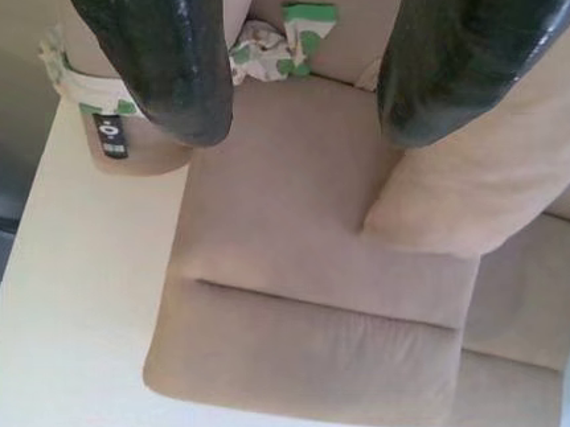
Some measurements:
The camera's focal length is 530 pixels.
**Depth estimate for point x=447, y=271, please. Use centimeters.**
~104.1 cm

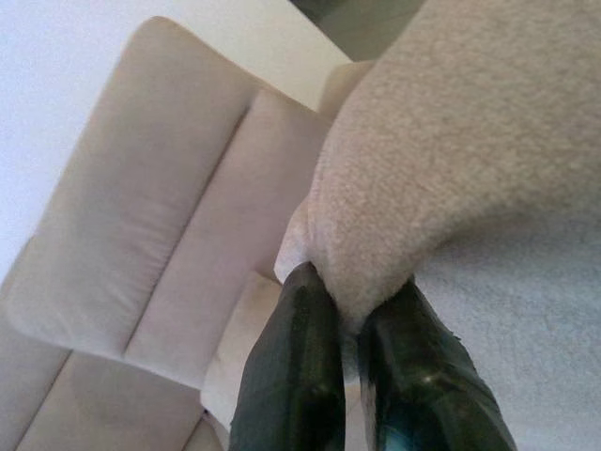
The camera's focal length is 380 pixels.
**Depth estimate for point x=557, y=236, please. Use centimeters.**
~6.5 cm

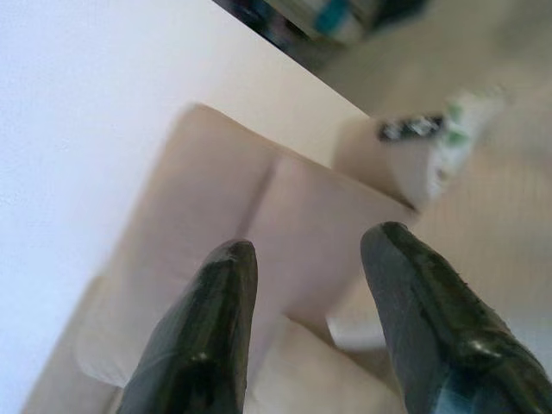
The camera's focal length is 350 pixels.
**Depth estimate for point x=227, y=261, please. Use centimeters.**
~7.8 cm

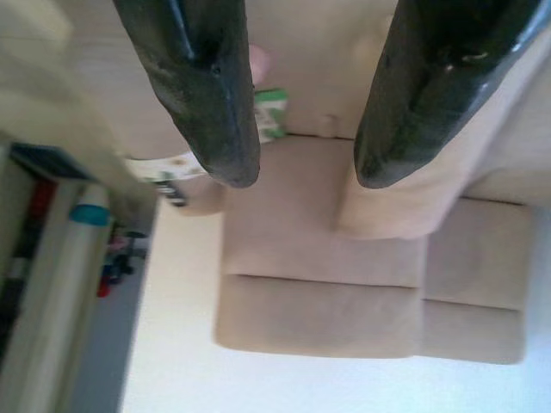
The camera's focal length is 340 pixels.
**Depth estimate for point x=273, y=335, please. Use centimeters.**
~94.3 cm

